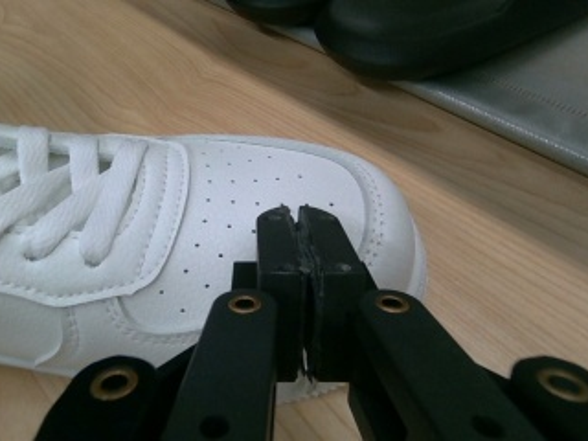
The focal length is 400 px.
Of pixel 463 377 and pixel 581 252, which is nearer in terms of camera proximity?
pixel 463 377

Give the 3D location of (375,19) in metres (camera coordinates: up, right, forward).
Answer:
(0.100, 0.040, 0.200)

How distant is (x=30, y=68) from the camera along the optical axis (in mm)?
294

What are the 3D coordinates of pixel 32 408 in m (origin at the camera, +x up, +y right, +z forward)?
(-0.076, -0.106, 0.153)

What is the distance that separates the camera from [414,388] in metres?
0.054

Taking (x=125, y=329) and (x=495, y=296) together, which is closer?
(x=125, y=329)

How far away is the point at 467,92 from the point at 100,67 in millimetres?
245

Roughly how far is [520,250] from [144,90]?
232 millimetres

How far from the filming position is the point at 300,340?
0.080m

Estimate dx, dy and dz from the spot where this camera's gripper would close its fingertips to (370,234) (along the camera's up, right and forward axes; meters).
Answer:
(0.002, 0.022, 0.004)

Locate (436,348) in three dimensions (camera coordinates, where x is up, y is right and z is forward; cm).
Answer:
(-1.9, 2.1, 6.2)

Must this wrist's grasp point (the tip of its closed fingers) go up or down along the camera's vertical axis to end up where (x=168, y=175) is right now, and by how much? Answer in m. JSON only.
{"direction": "up", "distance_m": 0.022}

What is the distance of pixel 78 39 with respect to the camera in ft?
1.011

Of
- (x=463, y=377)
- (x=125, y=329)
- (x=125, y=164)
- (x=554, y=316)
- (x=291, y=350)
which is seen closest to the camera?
(x=463, y=377)

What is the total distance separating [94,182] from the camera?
0.123 meters

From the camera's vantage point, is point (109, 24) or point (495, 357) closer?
point (495, 357)

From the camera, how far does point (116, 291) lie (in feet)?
0.382

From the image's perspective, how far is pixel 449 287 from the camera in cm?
16.0

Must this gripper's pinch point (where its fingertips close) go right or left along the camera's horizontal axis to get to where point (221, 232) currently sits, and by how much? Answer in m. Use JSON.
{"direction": "left", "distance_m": 0.020}

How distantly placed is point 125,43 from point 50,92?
0.221 feet

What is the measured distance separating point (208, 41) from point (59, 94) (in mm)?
112

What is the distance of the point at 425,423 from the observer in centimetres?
5.1

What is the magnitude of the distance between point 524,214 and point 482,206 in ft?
0.052

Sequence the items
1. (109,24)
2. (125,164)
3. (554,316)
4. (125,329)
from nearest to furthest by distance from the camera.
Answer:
1. (125,329)
2. (125,164)
3. (554,316)
4. (109,24)

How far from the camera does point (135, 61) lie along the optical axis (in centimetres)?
27.7

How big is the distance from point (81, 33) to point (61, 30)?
2.6 centimetres

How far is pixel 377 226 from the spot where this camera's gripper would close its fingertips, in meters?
0.026
